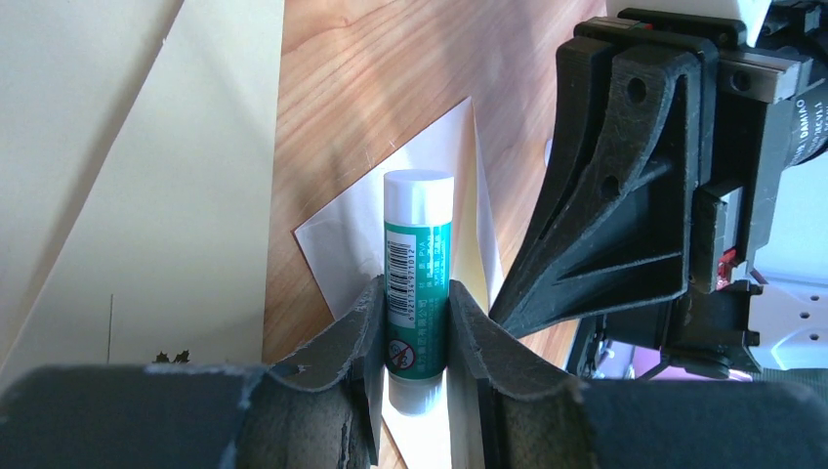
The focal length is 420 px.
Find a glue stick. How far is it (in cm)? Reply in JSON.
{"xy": [418, 190], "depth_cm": 10.8}
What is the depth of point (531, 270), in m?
0.169
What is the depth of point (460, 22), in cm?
17.9
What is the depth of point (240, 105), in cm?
9.9
